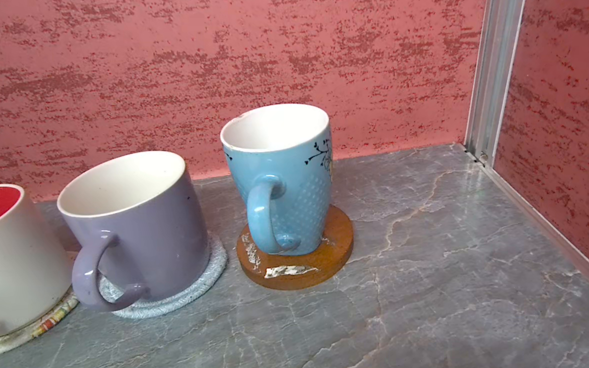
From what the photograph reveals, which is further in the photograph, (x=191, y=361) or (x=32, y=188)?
(x=32, y=188)

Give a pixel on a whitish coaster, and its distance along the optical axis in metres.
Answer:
[39, 326], 0.285 metres

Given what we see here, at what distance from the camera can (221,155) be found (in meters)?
0.484

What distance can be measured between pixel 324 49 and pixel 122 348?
0.352m

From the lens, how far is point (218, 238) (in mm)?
347

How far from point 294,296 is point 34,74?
1.242ft

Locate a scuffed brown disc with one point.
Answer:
(309, 266)

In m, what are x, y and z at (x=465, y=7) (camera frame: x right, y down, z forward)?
(0.213, -0.204, 0.407)

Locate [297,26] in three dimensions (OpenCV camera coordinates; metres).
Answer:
(0.006, -0.169, 0.409)

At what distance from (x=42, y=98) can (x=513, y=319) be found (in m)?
0.529

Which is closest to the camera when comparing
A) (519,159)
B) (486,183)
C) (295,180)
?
(295,180)

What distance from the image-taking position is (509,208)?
31.8cm

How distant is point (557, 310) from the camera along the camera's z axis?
21.8cm

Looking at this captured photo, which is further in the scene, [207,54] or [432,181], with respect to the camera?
[207,54]

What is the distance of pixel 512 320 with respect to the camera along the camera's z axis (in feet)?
0.719

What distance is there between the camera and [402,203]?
13.94 inches

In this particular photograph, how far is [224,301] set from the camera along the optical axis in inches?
11.15

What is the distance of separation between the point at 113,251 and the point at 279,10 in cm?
29.3

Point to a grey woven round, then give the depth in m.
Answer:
[189, 297], 0.285 m

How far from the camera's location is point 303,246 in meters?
0.285
